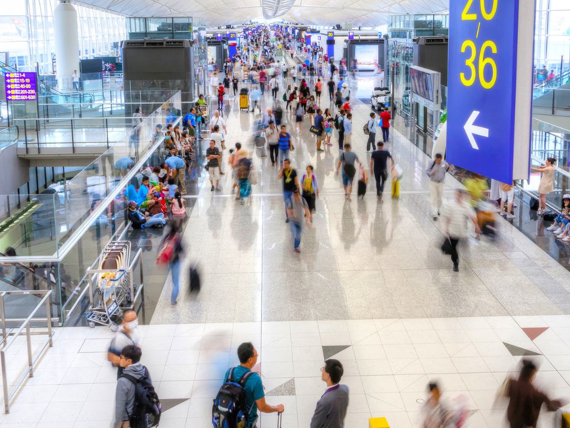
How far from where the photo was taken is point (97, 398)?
7.66 m

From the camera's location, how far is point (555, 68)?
3787 cm

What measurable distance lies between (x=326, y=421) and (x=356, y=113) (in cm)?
3098

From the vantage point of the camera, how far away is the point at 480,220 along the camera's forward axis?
44.4 ft

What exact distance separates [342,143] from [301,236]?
10.4 metres

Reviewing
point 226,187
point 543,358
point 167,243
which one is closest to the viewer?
point 543,358

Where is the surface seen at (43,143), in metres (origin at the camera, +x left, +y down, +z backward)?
(7.26, -2.11, -21.33)

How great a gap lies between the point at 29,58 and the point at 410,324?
36.0m

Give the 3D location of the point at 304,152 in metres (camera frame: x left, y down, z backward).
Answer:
(-0.66, -2.08, -24.03)

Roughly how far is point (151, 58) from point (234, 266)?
2477cm

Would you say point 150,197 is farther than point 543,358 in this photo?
Yes

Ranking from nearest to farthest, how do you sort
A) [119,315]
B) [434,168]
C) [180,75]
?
[119,315]
[434,168]
[180,75]

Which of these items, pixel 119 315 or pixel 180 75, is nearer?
pixel 119 315

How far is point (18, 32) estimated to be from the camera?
39.8 meters

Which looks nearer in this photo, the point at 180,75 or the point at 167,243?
the point at 167,243

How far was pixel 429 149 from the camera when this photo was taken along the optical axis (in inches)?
950

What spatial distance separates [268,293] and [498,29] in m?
7.50

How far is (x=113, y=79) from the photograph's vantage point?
37.8m

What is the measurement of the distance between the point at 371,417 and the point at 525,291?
18.3 feet

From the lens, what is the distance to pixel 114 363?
19.4 feet

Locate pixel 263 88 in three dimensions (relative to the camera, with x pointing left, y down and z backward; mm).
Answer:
(1352, -8042, -45195)

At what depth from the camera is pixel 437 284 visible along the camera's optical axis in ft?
37.5

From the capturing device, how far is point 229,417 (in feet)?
17.8
